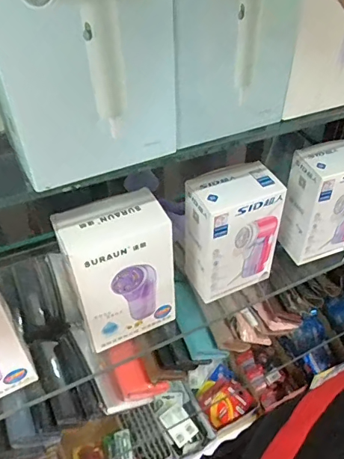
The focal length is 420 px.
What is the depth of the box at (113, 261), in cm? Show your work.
Endpoints: (103, 199), (147, 332)
Actual size ≈ 17.7 cm
Apparent size = √((147 − 103)² + (332 − 199)²) = 140 px
Depth = focal length × actual size / apparent size = 420 × 17.7 / 140 = 53.1 cm
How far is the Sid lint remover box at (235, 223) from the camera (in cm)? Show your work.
Endpoints: (232, 165), (232, 293)
Actual size ≈ 18.5 cm
Apparent size = 293 − 165 = 128 px
Depth = focal length × actual size / apparent size = 420 × 18.5 / 128 = 60.7 cm
